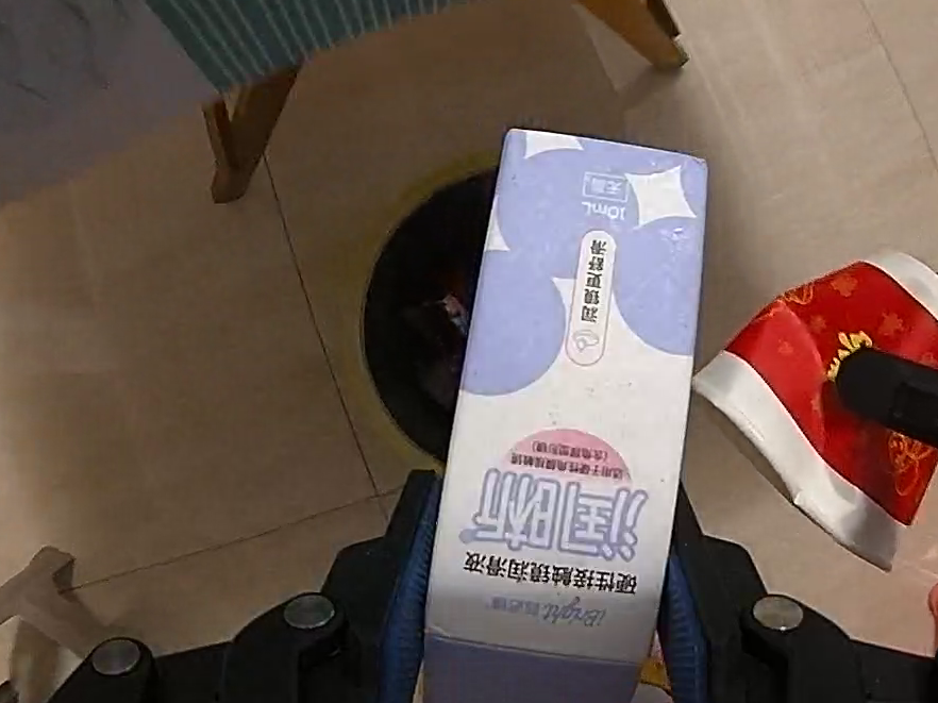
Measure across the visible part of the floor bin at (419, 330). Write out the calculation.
True span ~ 16.8 cm
Edges: (396, 425), (438, 189)
Span in the image = sqrt((438 - 396)**2 + (425 - 189)**2) = 240 px
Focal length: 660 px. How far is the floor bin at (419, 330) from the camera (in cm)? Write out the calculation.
Distance = focal length * true span / span in the image = 660 * 16.8 / 240 = 46.2 cm
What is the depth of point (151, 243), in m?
0.640
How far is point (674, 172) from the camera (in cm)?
10.3
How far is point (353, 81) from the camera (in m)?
0.657
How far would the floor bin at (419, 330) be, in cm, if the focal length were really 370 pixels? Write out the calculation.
Distance = focal length * true span / span in the image = 370 * 16.8 / 240 = 25.9 cm
